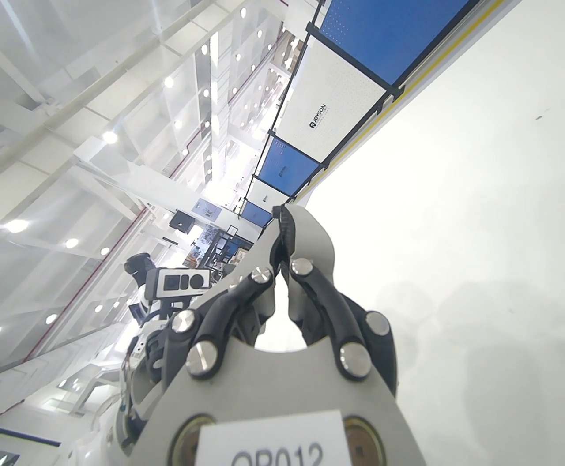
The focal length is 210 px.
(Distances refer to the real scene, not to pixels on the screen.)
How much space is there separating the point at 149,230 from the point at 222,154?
328.5 cm

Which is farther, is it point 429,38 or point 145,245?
point 145,245

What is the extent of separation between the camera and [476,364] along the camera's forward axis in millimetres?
123

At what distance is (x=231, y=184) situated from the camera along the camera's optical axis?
6.269 m

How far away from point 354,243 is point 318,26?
230.9cm

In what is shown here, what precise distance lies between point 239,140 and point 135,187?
3172 mm

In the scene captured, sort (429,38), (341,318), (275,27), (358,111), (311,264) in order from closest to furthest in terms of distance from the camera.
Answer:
(341,318) < (311,264) < (429,38) < (358,111) < (275,27)

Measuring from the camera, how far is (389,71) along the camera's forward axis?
188.1 centimetres

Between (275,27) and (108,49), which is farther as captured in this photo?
(275,27)

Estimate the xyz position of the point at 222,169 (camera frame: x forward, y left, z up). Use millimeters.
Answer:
(6415, 2041, 1695)

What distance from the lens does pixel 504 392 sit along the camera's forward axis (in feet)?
0.351

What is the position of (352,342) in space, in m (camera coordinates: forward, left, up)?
(0.067, -0.022, -0.041)

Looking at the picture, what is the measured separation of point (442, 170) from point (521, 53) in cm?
13.2

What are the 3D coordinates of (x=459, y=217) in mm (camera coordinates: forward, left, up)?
(181, -157, 4)

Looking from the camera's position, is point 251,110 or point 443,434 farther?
point 251,110

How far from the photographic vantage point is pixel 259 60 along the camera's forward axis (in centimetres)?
656.6

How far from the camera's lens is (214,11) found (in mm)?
5047

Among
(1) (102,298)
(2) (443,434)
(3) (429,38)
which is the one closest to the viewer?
(2) (443,434)

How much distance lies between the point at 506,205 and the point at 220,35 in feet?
24.568

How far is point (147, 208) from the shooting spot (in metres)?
5.922

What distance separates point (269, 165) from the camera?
3564 millimetres

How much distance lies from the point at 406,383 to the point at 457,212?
0.499 feet

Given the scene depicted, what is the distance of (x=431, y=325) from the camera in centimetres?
15.7
